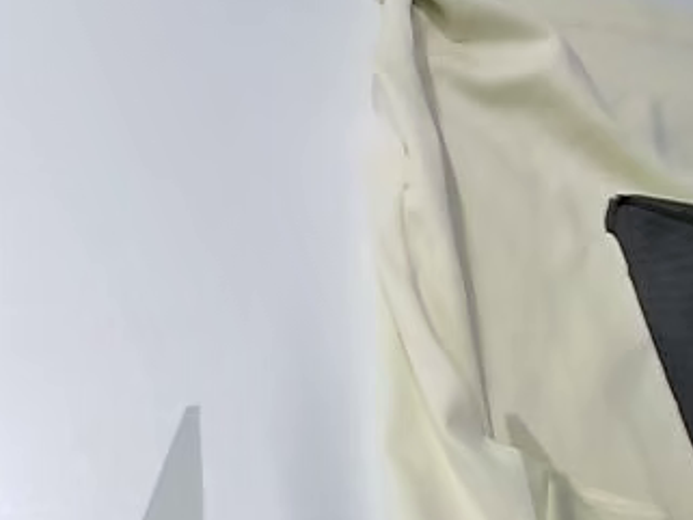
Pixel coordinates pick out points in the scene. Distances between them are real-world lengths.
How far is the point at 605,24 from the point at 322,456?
0.815 feet

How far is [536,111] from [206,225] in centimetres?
15.1

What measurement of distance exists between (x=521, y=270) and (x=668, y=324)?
16.3 centimetres

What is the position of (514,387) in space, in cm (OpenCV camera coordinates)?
(5.7, 4.3, 22.4)

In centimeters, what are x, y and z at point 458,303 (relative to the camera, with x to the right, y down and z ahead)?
(4.0, 1.5, 23.4)

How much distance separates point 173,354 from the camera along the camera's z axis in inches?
8.25

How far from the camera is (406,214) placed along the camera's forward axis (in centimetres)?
24.8

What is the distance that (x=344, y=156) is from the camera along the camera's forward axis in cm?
25.5

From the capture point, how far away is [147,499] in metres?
0.191

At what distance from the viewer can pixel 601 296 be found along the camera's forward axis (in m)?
0.248

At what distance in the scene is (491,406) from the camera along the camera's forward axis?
8.68 inches

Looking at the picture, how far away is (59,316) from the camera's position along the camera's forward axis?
0.208 metres

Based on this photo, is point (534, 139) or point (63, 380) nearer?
point (63, 380)

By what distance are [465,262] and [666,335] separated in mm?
158

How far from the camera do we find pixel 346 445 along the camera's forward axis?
208 millimetres

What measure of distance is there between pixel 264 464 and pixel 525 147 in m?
0.167

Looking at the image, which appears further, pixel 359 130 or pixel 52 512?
pixel 359 130

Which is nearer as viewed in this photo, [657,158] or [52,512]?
[52,512]

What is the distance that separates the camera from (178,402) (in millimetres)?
204

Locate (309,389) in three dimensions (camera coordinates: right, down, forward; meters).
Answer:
(-0.012, 0.041, 0.213)

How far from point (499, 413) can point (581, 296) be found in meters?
0.059
